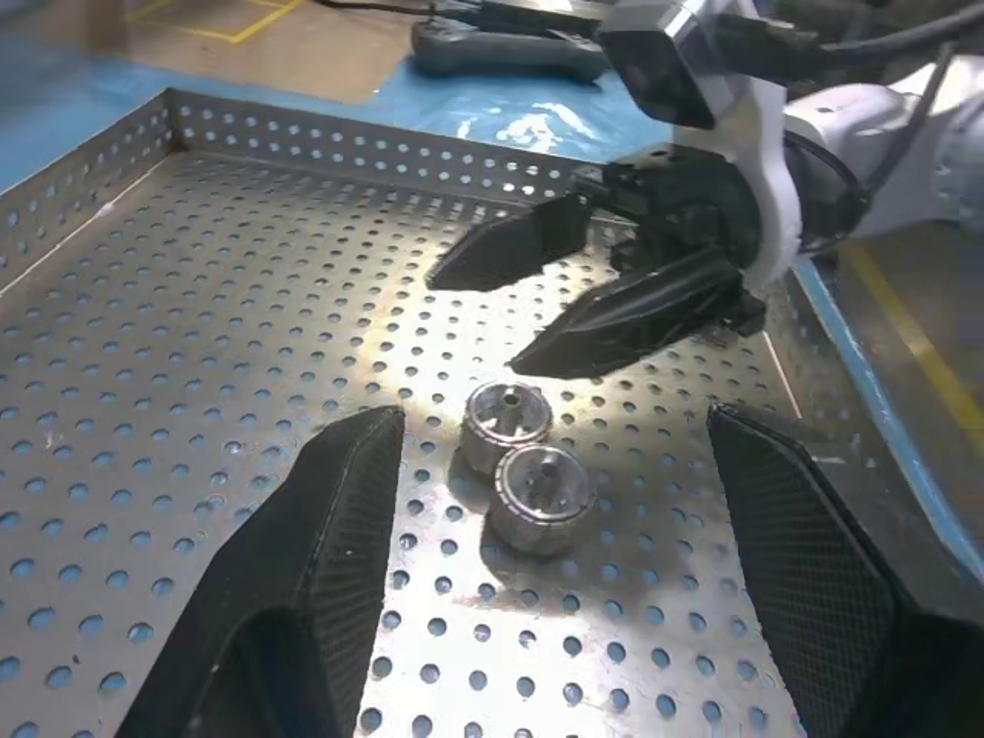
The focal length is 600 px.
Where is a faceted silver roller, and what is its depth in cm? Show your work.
Location: (508, 415)
Edge pixels: (462, 448), (539, 392)
Size in the image = √((539 - 462)² + (448 - 392)²) = 95 px
Physical size ≈ 4.1 cm
Depth = focal length · physical size / size in the image = 600 · 4.1 / 95 = 25.9 cm
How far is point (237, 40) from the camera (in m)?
0.592
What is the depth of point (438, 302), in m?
0.321
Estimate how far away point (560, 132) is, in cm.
51.2
